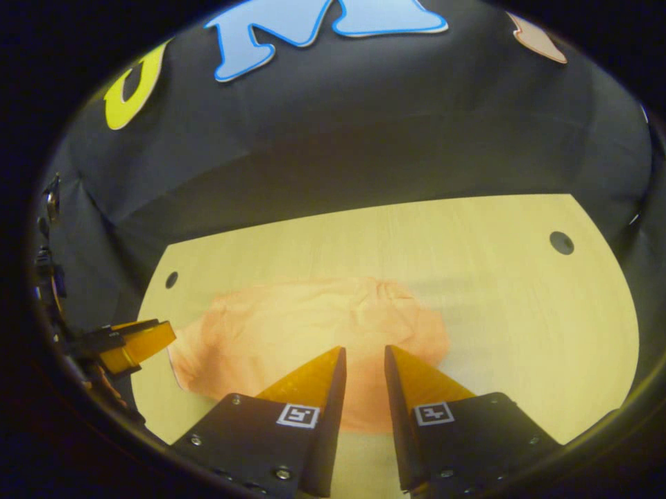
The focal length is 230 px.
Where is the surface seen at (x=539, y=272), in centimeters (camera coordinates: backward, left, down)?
(-24.4, -33.0, 4.1)

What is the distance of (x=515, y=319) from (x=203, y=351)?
1.710ft

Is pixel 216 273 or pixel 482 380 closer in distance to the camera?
pixel 482 380

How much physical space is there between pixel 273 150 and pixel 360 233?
0.810 feet

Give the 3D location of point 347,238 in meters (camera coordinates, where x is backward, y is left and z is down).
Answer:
(-0.426, -0.027, -0.025)

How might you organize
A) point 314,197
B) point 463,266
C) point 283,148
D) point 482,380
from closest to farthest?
point 482,380 < point 463,266 < point 283,148 < point 314,197

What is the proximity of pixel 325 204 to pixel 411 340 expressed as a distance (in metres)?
0.344

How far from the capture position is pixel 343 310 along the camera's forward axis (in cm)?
31.5

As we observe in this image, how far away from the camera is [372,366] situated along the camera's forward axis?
0.246m

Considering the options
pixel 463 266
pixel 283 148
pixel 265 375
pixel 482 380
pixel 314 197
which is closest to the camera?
pixel 482 380

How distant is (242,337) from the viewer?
1.072 feet

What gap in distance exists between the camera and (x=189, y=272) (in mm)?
511

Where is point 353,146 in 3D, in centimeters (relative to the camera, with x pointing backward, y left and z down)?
(-34.8, -2.9, -20.2)

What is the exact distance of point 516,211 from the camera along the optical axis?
13.44 inches

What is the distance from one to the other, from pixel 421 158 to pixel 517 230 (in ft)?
0.789

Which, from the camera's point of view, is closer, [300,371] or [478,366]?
[300,371]

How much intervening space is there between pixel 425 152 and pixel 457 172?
85mm

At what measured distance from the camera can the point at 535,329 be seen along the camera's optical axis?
193 millimetres

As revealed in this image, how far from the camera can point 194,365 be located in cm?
30.6

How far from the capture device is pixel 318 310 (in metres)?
0.325

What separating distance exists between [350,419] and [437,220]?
0.404 m

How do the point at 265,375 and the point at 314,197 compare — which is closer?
the point at 265,375

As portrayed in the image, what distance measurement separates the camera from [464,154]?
1.056ft
